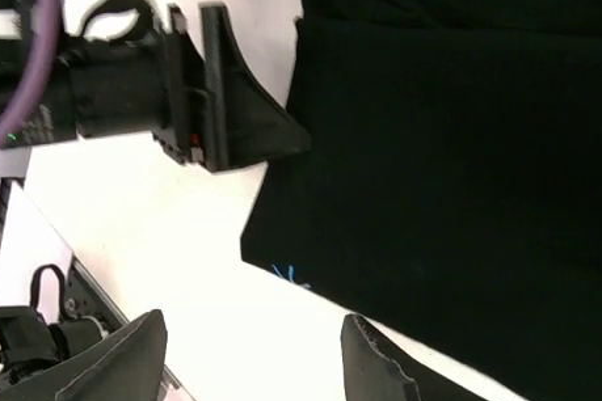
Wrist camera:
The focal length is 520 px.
Before grasping the black cloth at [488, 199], should you move the gripper right? Reply YES or NO.
=> YES
Give the along-axis distance from the fingertip plane to the black cloth.
=> 0.146m
